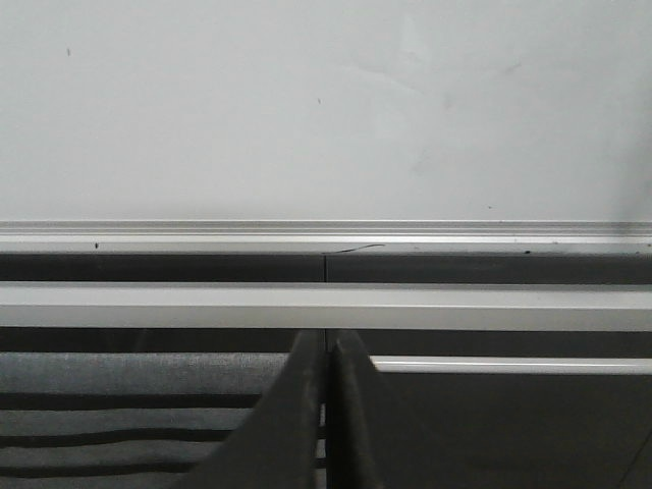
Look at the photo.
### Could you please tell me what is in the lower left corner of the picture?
It is a grey, fabric-like surface with dark stripes across it.

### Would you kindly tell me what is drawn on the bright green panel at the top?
The panel is actually whitish, with only small marks.

### Is the spot at pixel (608, 100) in front of the spot at pixel (219, 316), as seen from the camera? Return a boolean.
true

### Quick one: depth of the spot at pixel (177, 140)?
About 22.0 centimetres from the camera.

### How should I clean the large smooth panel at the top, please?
Wipe it gently with a soft cloth.

### What distance separates the spot at pixel (413, 80) from the camera?
20.2 centimetres from the camera.

### is the whiteboard at (306, 111) behind the spot at pixel (9, 437) depth-wise
Return a boolean.
false

